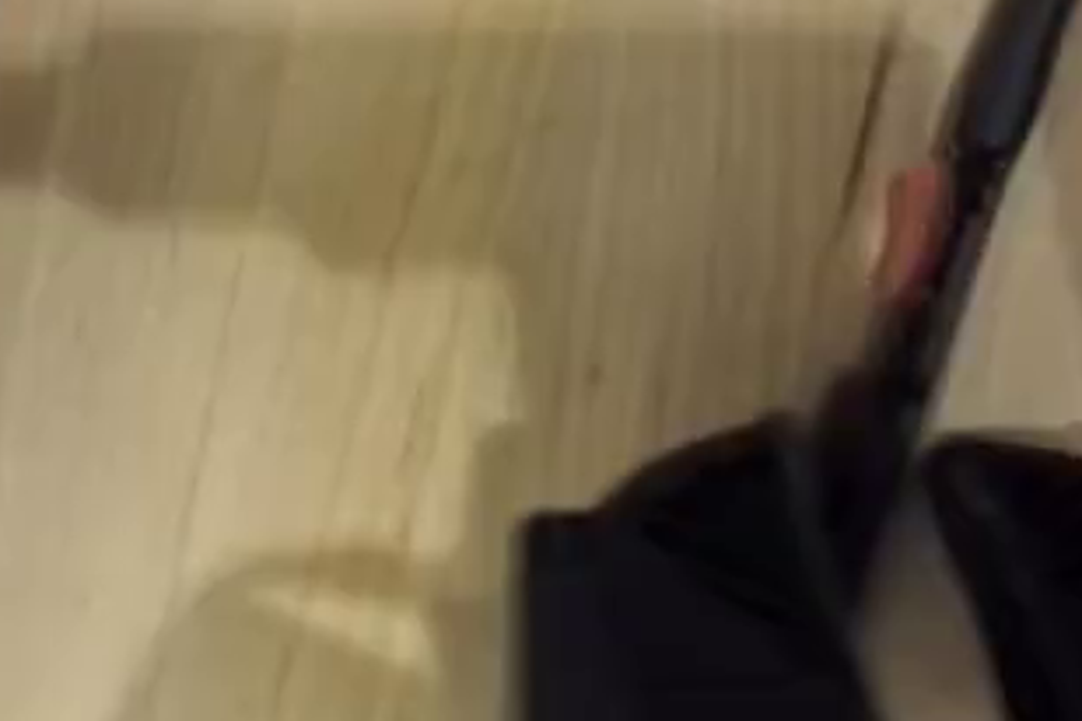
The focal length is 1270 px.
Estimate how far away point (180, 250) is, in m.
0.198
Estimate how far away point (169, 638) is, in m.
0.201
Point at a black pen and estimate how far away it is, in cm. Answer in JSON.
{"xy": [947, 197], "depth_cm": 19.9}
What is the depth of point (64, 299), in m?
0.197
